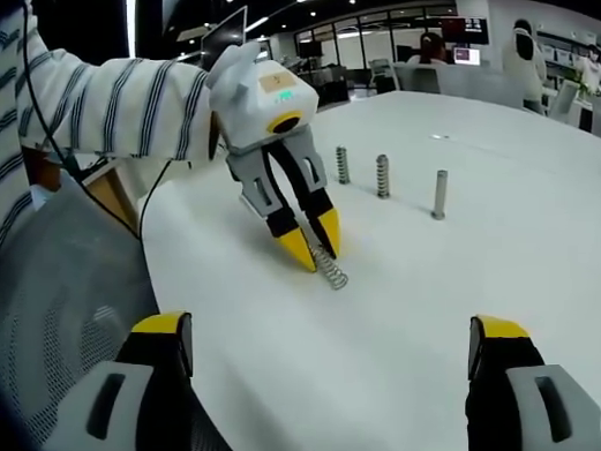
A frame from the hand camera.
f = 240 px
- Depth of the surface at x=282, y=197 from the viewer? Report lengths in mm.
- 221 millimetres or so.
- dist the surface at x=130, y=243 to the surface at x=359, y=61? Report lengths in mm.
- About 5958 millimetres.
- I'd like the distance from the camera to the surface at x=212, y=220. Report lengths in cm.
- The surface at x=212, y=220 sits about 35.7 centimetres away.
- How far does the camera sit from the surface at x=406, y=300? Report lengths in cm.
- I'd estimate 18.5 centimetres.
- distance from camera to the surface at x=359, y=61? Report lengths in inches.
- 181.9 inches, roughly.
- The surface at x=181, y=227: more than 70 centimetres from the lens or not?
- No.
